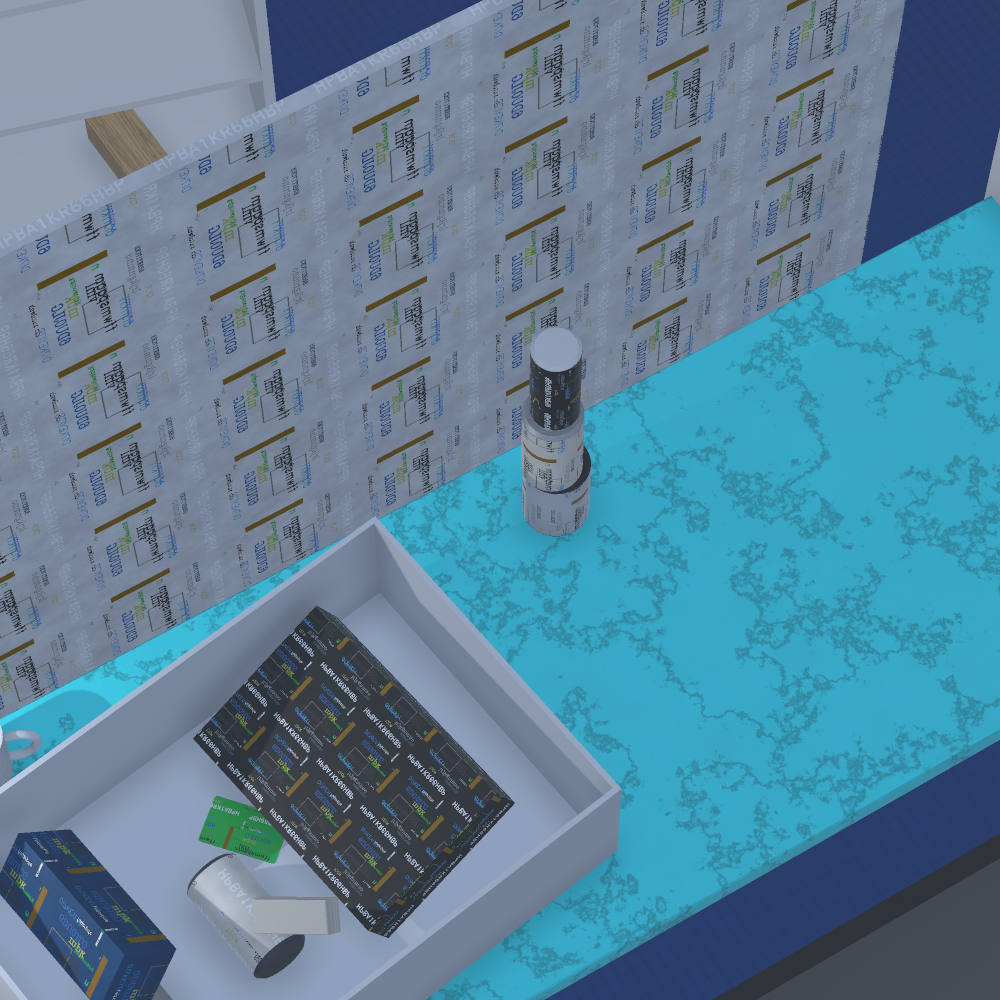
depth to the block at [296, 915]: 3.56 meters
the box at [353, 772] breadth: 0.20 meters
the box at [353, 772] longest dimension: 0.30 meters
